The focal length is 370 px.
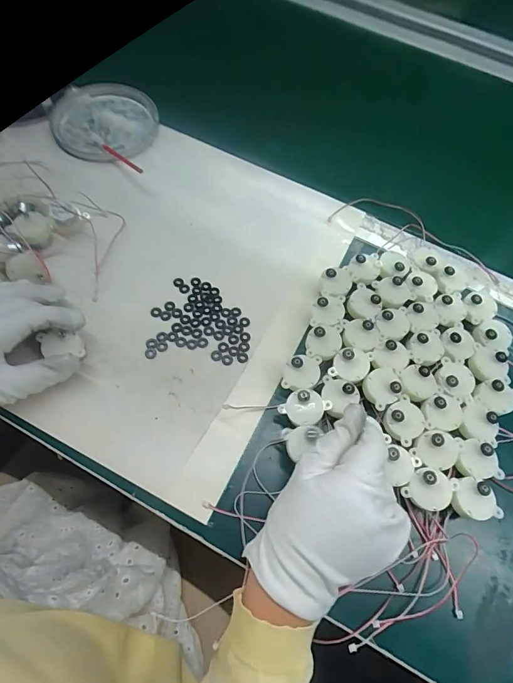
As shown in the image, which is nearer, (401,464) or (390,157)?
(401,464)

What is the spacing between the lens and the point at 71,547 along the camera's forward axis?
15.25 inches

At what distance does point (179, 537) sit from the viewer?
43.0 centimetres

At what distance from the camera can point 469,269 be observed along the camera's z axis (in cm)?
43.0

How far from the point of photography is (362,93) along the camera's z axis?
460mm

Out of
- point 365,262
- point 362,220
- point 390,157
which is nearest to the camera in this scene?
point 365,262

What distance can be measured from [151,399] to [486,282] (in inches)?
15.26

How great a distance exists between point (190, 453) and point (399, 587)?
19.2 cm

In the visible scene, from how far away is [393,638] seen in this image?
27.3 cm

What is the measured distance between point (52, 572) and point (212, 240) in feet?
1.170

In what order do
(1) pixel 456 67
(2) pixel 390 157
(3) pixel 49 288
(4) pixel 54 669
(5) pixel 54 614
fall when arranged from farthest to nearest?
1. (2) pixel 390 157
2. (1) pixel 456 67
3. (3) pixel 49 288
4. (5) pixel 54 614
5. (4) pixel 54 669

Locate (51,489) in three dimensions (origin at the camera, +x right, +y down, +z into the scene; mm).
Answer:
(-249, 179, 456)

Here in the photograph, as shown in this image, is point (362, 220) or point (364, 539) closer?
point (364, 539)

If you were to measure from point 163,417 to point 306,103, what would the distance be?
0.352 metres

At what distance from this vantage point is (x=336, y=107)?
0.449m

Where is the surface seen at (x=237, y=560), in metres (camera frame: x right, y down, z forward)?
(-0.014, 0.170, 0.291)

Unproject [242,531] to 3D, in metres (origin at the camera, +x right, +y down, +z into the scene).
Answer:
(-0.011, 0.151, 0.297)

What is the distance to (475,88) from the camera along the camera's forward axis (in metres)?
0.597

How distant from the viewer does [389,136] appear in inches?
23.74

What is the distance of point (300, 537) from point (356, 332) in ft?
0.612

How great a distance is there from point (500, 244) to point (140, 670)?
1.033 m

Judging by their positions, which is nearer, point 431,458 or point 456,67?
point 431,458

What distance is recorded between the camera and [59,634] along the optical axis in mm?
253
